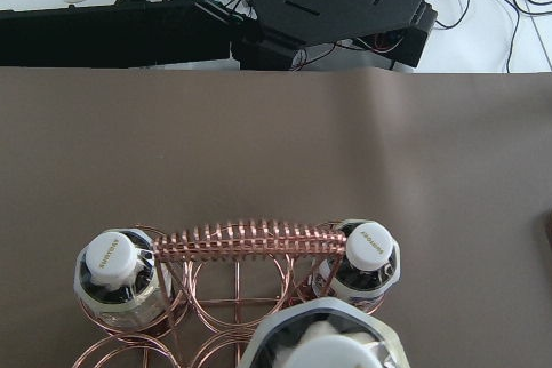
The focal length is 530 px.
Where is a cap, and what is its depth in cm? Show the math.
Location: (369, 242)
Endpoints: (352, 264), (385, 230)
Size in the image = sqrt((385 - 352)^2 + (264 - 230)^2) = 47 px
Real size: about 3.7 cm
Depth = focal length * real size / size in the image = 530 * 3.7 / 47 = 41.7 cm
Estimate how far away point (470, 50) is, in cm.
89.3
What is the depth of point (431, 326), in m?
0.55
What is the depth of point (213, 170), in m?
0.61
